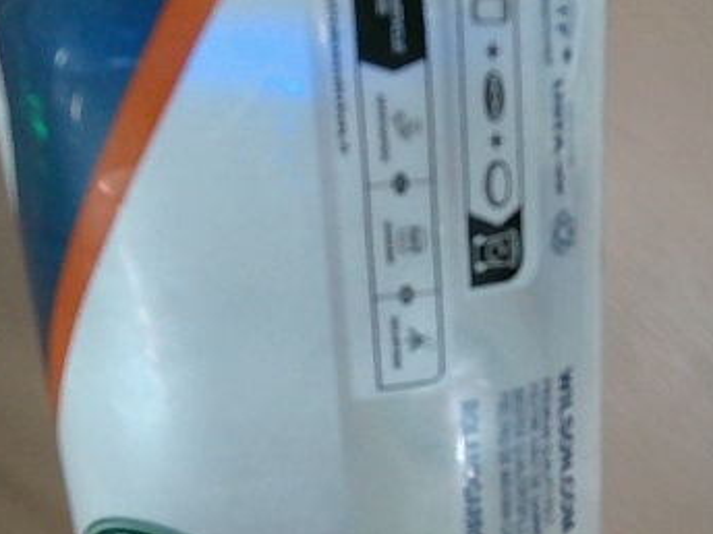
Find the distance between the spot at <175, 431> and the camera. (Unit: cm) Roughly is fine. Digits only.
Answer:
8
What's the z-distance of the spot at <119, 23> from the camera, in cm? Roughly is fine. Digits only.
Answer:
7
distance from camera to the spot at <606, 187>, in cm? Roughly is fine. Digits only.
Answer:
26
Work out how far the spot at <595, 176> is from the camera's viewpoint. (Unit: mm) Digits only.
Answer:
89
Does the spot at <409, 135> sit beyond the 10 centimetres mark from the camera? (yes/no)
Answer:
No.
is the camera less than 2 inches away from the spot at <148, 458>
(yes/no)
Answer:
No.
